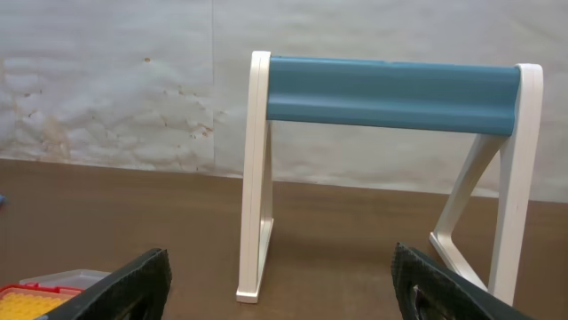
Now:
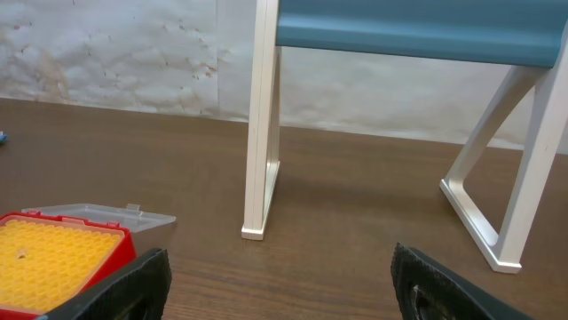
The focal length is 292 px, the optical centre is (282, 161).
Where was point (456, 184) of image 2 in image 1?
[445, 237]
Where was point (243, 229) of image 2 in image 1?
[238, 292]
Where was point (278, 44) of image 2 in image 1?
[268, 119]
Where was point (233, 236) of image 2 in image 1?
[228, 299]
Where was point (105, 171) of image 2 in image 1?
[102, 232]
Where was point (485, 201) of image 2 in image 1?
[474, 253]
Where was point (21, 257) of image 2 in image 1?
out of view
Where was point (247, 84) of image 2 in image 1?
[241, 143]
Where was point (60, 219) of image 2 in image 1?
[58, 290]
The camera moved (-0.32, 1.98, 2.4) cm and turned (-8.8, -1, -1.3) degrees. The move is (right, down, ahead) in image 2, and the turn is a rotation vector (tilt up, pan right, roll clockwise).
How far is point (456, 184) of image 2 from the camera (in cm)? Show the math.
Match in image 1: (445, 237)
Lens distortion: small
Without the rotation = (445, 237) rotated by (8.8, 1, 1.3) degrees = (446, 195)
Disparity in y = 195 - 184 = 11 px
Pixels from centre = 195 - 161 = 34 px
Depth = (focal length * move down - pixels from centre * move ahead) / disparity = (292 * 1.98 - 34 * 2.4) / 11 = (578.16 - 81.6) / 11 = 496.56 / 11 = 45.1 cm
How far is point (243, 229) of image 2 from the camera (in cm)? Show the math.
Match in image 1: (238, 292)
Lens distortion: small
Without the rotation = (238, 292) rotated by (8.8, 1, 1.3) degrees = (243, 240)
Disparity in y = 240 - 229 = 11 px
Pixels from centre = 240 - 161 = 79 px
Depth = (focal length * move down - pixels from centre * move ahead) / disparity = (292 * 1.98 - 79 * 2.4) / 11 = (578.16 - 189.6) / 11 = 388.56 / 11 = 35.3 cm
